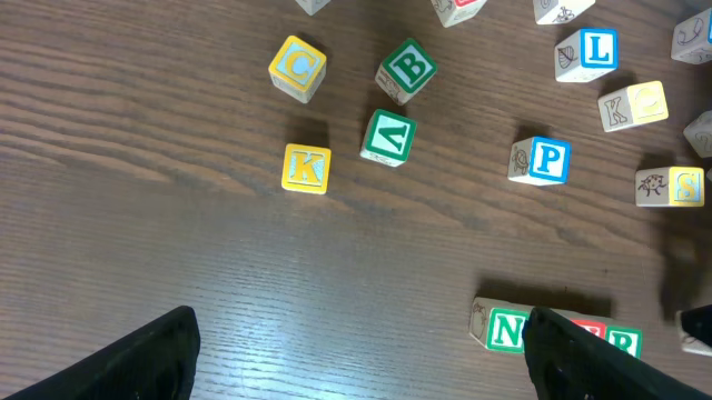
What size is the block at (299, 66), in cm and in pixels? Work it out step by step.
Physical size: about 3.6 cm
Edge pixels: (284, 91), (312, 47)
Size in pixels = sqrt((312 - 284)^2 + (91 - 47)^2) = 52 px
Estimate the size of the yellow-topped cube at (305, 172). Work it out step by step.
Physical size: about 3.0 cm
Edge pixels: (303, 191), (309, 147)
Size in pixels = sqrt((309 - 303)^2 + (191 - 147)^2) = 44 px
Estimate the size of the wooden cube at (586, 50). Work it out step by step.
Physical size: about 3.9 cm
Edge pixels: (586, 29), (586, 81)
Size in pixels = 81 - 29 = 52 px
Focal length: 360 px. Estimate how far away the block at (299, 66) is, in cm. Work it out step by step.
Depth = focal length * physical size / size in pixels = 360 * 3.6 / 52 = 24.9 cm
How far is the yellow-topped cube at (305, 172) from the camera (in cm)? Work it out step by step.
Depth = focal length * physical size / size in pixels = 360 * 3.0 / 44 = 24.5 cm
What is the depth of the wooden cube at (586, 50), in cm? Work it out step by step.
Depth = focal length * physical size / size in pixels = 360 * 3.9 / 52 = 27.0 cm
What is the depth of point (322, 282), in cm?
27.1
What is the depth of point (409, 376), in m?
0.28
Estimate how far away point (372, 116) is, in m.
0.28
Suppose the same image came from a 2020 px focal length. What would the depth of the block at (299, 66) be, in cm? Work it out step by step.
Depth = focal length * physical size / size in pixels = 2020 * 3.6 / 52 = 139.8 cm
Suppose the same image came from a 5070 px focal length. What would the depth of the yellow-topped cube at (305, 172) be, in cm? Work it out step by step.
Depth = focal length * physical size / size in pixels = 5070 * 3.0 / 44 = 345.7 cm
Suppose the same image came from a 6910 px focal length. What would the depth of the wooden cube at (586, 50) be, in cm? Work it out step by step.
Depth = focal length * physical size / size in pixels = 6910 * 3.9 / 52 = 518.2 cm
